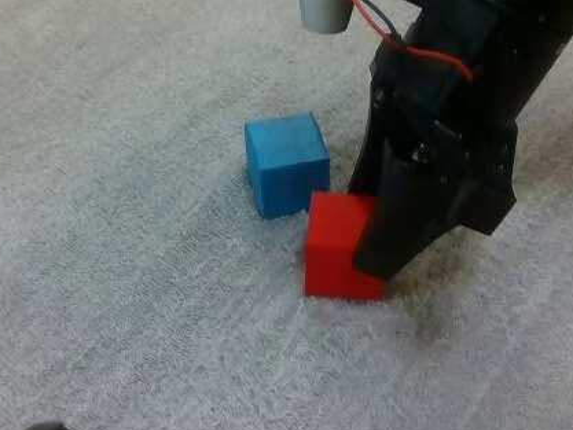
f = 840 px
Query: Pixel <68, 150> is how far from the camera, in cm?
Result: 51.2
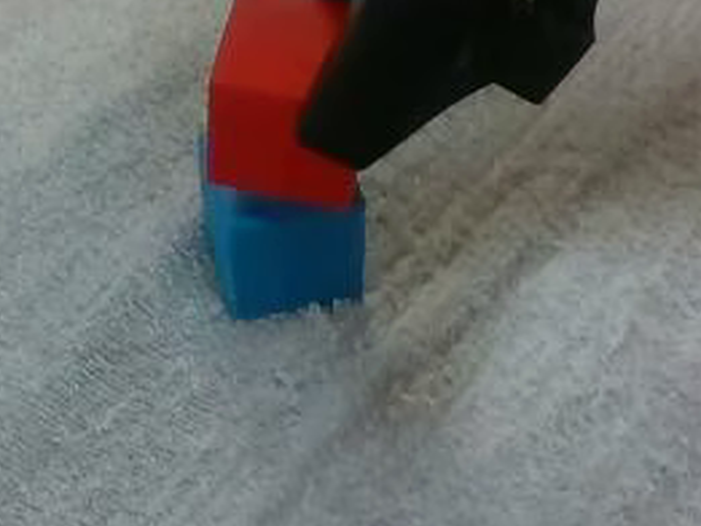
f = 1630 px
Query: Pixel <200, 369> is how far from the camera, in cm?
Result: 44.0
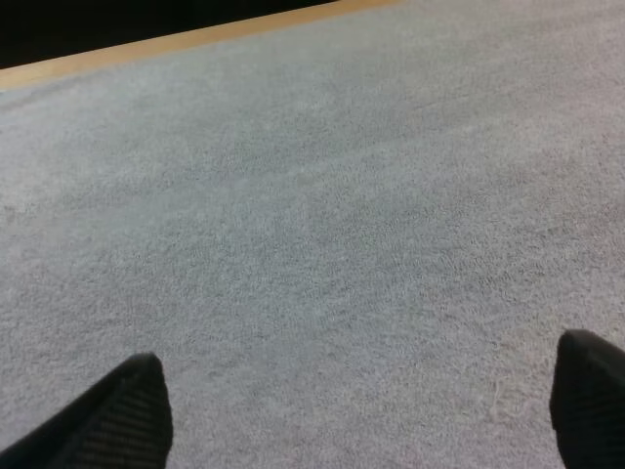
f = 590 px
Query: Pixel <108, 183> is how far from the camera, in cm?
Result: 47.7
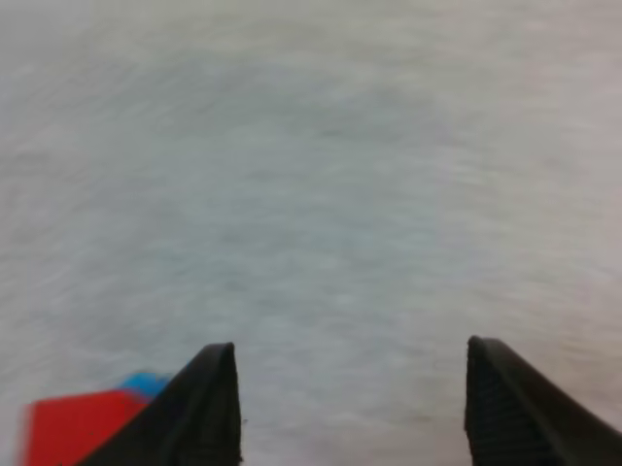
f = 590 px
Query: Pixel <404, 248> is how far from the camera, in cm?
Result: 31.1
